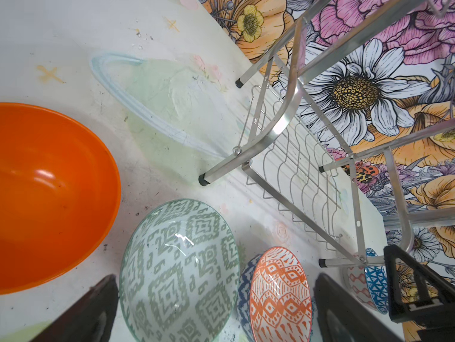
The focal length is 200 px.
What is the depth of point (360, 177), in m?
0.685
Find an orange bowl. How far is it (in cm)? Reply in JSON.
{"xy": [22, 199], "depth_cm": 16.4}
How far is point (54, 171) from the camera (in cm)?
17.6
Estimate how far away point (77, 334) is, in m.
0.068
